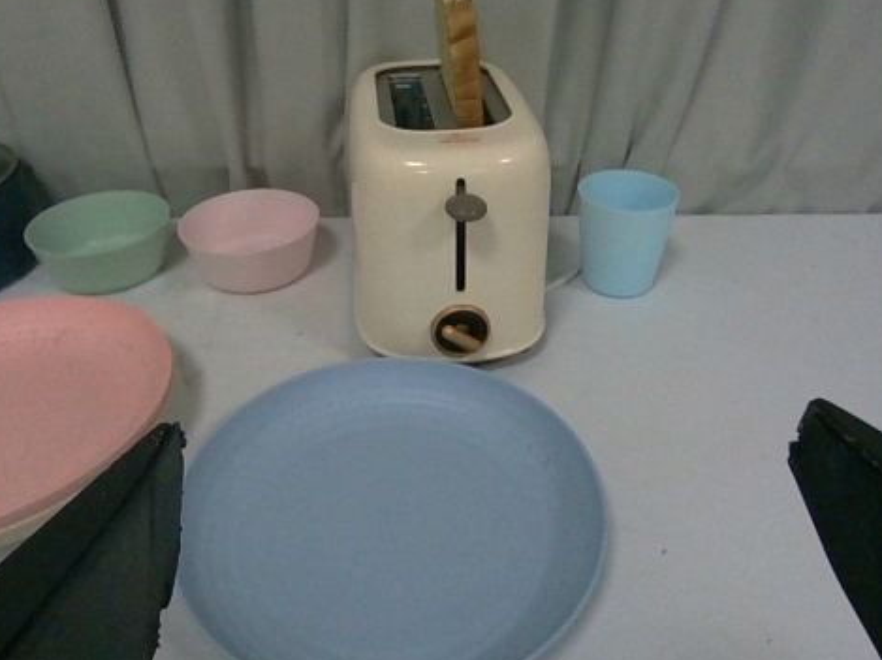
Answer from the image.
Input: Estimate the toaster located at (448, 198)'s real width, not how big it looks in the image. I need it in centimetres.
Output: approx. 12.7 centimetres
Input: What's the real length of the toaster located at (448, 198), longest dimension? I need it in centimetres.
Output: approx. 18.4 centimetres
